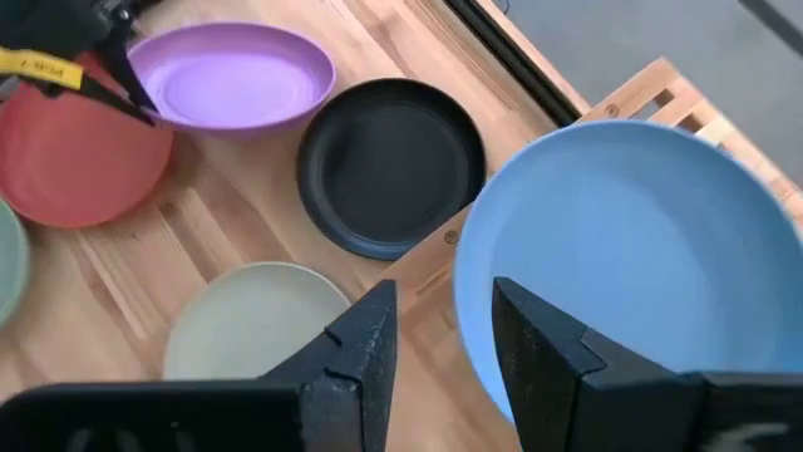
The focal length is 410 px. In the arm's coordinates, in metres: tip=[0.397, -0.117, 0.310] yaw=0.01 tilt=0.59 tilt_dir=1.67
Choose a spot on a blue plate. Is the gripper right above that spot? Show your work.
Blue plate: at (616, 251)
Going straight down, the gripper lands at: (440, 309)
Gap right in the image ≈ 0.110 m
Gap up in the image ≈ 0.036 m
Image right, in the arm's axes = (cos(yaw), sin(yaw)) = (cos(0.01), sin(0.01)) = (1.000, 0.010)
Image up, in the arm's axes = (-sin(yaw), cos(yaw)) = (-0.010, 1.000)
Move = gap right * image right + gap up * image up = 0.110 * (1.000, 0.010) + 0.036 * (-0.010, 1.000) = (0.110, 0.037) m
Target = tip + move = (0.397, -0.117) + (0.110, 0.037) = (0.507, -0.080) m
Length of the move = sqrt(0.110^2 + 0.037^2) = 0.116 m
Lined up (within 0.02 m)? 0.116 >= 0.02, so no
